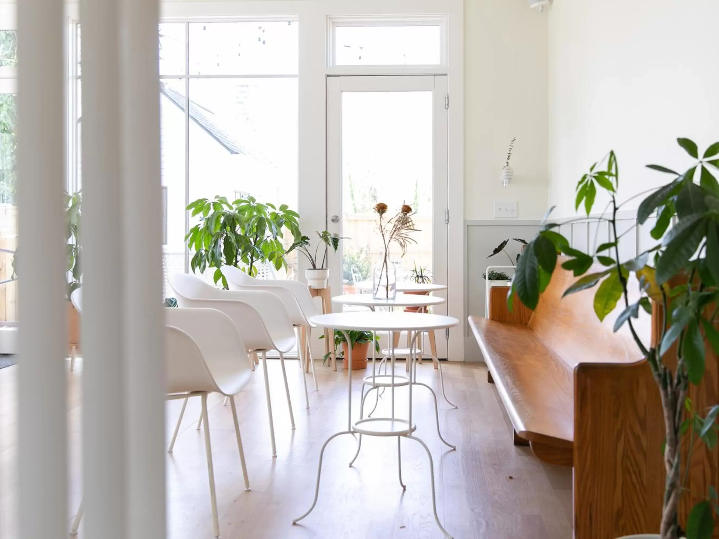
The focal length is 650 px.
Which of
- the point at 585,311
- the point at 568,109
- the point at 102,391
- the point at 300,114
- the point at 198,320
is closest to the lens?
the point at 102,391

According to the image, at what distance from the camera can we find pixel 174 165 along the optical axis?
18.1 ft

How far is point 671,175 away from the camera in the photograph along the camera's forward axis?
8.46 feet

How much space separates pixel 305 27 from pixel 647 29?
307 centimetres

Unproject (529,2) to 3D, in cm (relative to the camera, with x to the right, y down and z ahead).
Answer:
(133, -210, 515)

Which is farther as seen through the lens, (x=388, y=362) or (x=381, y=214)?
(x=388, y=362)

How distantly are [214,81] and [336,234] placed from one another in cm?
168

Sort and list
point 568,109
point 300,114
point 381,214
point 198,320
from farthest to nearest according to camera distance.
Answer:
point 300,114, point 568,109, point 381,214, point 198,320

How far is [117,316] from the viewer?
0.76 metres

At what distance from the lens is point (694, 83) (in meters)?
2.38

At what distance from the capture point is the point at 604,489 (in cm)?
174

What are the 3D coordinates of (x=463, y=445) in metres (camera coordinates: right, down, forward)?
(0.48, 0.81, 3.03)

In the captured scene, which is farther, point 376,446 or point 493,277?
point 493,277

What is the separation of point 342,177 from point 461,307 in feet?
4.71

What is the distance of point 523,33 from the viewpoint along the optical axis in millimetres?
5225

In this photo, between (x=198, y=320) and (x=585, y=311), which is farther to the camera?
(x=585, y=311)

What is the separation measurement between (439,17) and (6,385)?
4160 mm

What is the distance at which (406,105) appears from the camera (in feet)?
17.6

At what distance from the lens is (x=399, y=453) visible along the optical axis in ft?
7.76

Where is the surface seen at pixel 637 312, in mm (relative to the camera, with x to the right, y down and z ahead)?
(487, 75, 1155)

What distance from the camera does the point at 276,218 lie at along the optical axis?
16.8ft

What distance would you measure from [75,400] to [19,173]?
337 centimetres

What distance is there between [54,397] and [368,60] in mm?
5057
